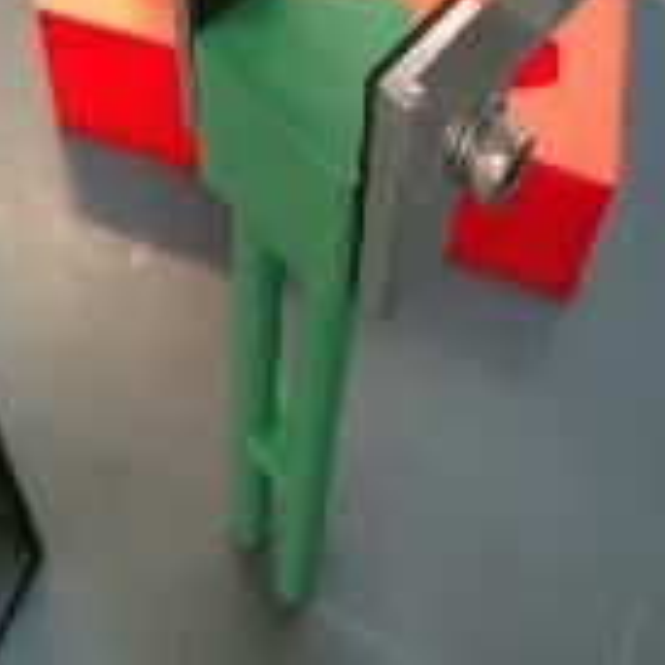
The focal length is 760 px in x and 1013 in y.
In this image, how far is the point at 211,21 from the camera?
0.517 ft

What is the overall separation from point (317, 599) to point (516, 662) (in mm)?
64

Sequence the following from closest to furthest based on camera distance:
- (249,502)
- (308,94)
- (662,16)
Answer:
(308,94) → (249,502) → (662,16)

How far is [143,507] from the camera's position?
255 mm

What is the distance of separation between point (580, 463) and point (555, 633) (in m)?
0.050

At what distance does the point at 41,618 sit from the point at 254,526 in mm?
71

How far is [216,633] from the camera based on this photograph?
239 mm

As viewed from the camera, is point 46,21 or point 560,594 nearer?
point 560,594

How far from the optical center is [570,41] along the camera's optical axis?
1.012 feet

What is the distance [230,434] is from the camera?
0.891 feet

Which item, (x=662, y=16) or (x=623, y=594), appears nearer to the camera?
(x=623, y=594)

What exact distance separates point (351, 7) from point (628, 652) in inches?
7.10

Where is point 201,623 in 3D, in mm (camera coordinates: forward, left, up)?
(240, 42, -70)

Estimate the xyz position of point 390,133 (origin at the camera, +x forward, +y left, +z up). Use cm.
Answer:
(12.2, -0.9, 2.4)

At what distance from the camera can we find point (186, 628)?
239 millimetres

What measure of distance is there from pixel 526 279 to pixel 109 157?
182 mm

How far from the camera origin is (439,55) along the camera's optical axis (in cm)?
12.0

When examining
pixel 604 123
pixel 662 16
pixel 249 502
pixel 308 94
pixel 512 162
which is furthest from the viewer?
pixel 662 16

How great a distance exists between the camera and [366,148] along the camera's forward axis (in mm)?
131

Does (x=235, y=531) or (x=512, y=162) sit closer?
(x=512, y=162)

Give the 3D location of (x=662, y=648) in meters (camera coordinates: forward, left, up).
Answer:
(0.252, -0.106, -0.076)

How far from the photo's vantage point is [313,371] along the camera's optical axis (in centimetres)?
18.3

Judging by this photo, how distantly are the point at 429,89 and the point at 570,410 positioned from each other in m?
0.192
